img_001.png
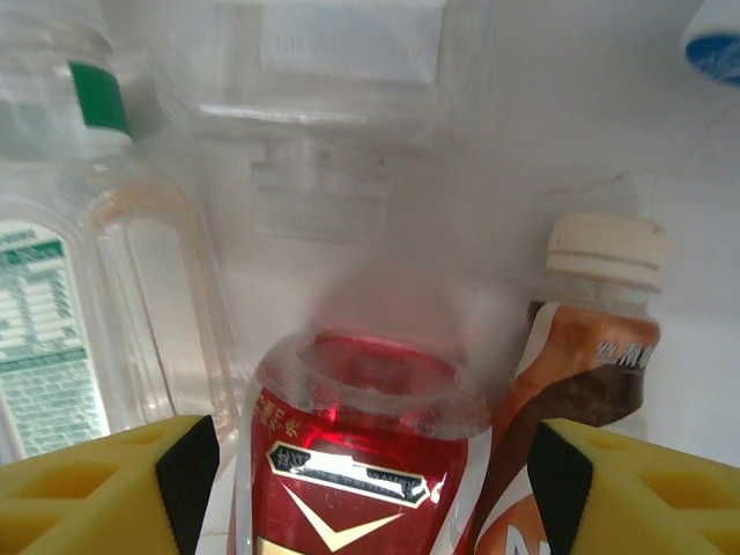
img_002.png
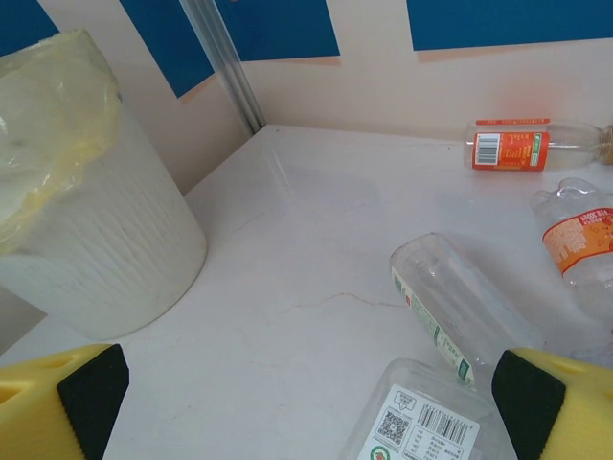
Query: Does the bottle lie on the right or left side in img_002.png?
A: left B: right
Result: B
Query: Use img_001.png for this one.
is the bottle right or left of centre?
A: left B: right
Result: B
